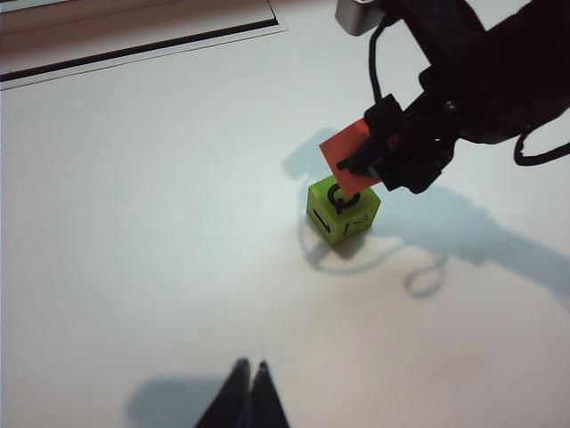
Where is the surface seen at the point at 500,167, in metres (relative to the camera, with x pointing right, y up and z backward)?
(0.239, 0.055, -0.466)

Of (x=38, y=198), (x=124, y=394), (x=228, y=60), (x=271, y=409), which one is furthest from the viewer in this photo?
(x=228, y=60)

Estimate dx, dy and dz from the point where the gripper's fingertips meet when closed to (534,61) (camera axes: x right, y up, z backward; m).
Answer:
(0.130, 0.115, -0.108)

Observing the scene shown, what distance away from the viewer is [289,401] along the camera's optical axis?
1.150ft

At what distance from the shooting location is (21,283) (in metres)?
0.402

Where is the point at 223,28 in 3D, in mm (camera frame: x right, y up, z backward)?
(-99, 268, -583)

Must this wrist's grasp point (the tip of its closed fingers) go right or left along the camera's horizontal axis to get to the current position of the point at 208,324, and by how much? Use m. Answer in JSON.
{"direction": "left", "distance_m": 0.070}

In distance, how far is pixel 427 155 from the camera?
238 mm

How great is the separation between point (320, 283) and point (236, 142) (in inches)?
7.94

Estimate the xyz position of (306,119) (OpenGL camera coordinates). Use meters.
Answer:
(0.018, 0.119, -0.503)

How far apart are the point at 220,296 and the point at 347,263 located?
0.431ft

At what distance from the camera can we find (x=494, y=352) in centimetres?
36.9

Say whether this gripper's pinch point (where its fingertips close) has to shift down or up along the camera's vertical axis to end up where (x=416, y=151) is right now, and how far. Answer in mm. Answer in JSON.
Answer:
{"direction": "up", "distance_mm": 75}

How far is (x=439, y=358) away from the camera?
0.367 m

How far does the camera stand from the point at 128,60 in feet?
1.815

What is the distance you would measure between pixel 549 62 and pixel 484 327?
0.261 m

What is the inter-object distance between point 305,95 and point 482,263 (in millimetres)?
289

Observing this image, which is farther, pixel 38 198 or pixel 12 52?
pixel 12 52

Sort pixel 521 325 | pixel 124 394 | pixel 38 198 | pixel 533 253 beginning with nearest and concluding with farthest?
pixel 124 394
pixel 521 325
pixel 533 253
pixel 38 198

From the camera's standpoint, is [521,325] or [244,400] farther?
[521,325]

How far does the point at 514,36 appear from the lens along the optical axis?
8.15 inches

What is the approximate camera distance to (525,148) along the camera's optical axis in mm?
479

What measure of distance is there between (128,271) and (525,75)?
370mm

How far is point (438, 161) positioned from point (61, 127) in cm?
45.7

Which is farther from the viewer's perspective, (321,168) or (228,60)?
(228,60)

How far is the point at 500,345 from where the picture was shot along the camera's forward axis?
37.2cm

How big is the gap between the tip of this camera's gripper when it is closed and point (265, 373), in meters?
0.259
